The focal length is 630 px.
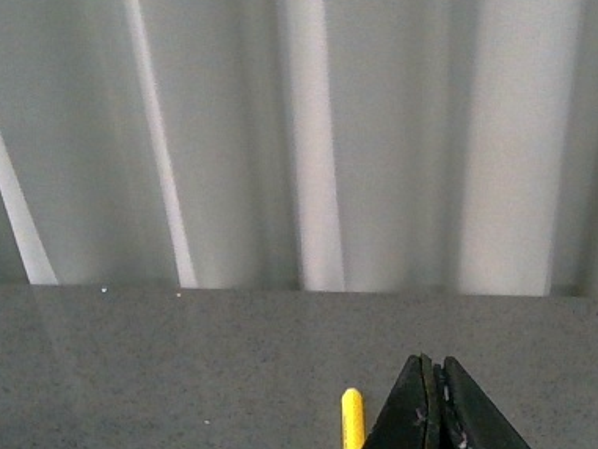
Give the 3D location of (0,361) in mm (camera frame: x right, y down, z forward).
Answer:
(-266, 123, 586)

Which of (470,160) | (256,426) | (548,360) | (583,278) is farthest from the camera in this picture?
(583,278)

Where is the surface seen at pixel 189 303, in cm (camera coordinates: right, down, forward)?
(-11.0, 8.0, 64.6)

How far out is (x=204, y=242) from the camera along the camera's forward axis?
65.3cm

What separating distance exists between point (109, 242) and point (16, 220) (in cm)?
9.3

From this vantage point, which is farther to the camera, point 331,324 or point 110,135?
point 110,135

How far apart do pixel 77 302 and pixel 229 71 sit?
0.283 m

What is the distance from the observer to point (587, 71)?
1.718ft

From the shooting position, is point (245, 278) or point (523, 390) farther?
point (245, 278)

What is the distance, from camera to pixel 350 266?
0.625 metres

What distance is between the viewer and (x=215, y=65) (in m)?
0.572

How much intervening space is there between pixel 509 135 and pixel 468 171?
0.059m

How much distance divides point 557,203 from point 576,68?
128mm

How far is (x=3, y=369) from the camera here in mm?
577

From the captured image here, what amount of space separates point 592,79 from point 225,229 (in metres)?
0.383

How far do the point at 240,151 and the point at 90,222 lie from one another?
0.184m

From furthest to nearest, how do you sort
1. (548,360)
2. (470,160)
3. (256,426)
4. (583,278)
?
1. (583,278)
2. (470,160)
3. (548,360)
4. (256,426)

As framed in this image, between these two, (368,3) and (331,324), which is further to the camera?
(331,324)

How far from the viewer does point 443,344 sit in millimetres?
554

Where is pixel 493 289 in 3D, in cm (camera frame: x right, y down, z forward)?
(19.9, 6.7, 62.3)

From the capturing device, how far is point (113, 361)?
0.572 meters

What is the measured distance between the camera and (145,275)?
0.739 metres

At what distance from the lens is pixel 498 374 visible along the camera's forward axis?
1.686 ft
